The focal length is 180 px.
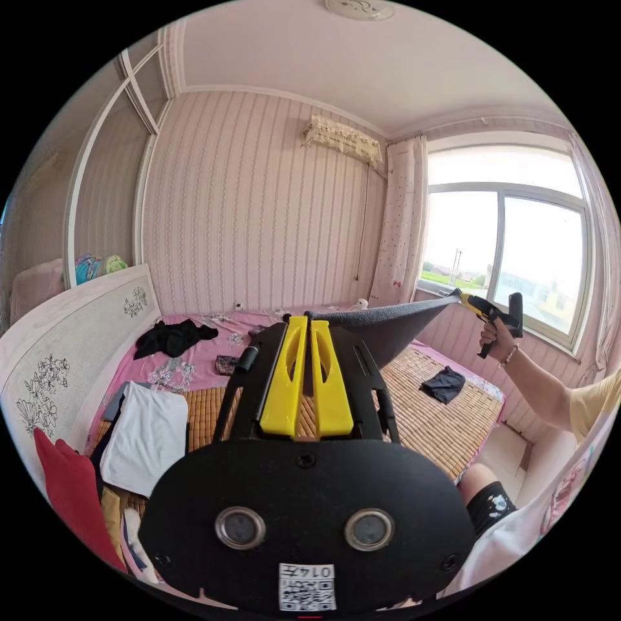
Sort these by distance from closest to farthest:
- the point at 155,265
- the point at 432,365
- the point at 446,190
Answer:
the point at 432,365
the point at 155,265
the point at 446,190

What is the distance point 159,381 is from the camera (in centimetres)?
79.5

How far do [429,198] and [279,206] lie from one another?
2.048m

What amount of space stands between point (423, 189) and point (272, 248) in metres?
2.007

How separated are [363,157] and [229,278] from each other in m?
2.290

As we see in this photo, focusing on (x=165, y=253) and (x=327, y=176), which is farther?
(x=327, y=176)

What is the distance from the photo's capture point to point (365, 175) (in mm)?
2013

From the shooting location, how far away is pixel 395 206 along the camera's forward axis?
2.147m

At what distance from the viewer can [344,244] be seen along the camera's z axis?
2282mm

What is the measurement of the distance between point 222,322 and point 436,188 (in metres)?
3.171

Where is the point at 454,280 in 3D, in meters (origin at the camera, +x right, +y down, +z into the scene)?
(1.783, -0.451, 1.850)

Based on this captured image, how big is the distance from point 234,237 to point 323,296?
1343 mm

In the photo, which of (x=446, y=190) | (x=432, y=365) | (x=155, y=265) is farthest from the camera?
(x=446, y=190)

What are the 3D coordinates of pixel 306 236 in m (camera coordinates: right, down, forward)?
(-0.076, -0.946, 2.033)

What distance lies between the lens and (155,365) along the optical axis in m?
0.906

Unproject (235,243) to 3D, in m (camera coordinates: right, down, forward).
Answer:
(-0.815, -0.770, 1.737)

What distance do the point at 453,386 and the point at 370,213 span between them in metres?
2.351

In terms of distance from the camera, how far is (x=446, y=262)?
192.4 cm

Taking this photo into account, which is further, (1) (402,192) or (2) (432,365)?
(1) (402,192)

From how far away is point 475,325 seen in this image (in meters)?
1.466

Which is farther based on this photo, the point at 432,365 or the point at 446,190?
the point at 446,190

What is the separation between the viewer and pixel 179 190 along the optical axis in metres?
1.256

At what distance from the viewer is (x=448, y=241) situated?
1846mm
